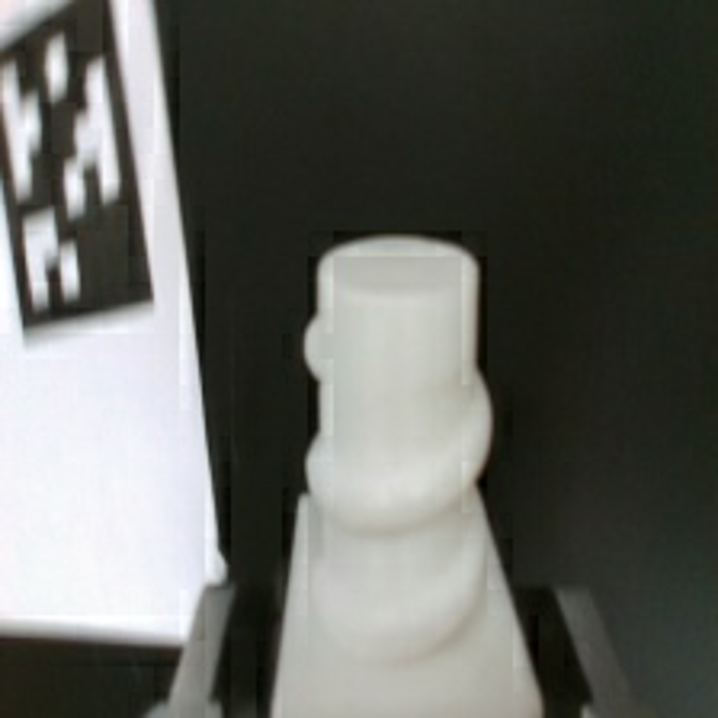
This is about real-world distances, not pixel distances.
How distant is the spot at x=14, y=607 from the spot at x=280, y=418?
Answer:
10.7 centimeters
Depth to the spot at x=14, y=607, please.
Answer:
16.0 centimeters
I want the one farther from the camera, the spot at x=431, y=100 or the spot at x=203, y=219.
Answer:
the spot at x=203, y=219
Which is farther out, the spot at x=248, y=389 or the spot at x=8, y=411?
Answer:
the spot at x=8, y=411
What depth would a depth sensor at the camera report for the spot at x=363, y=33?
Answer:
10.2 centimeters
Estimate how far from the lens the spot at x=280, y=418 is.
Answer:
11.8 centimeters
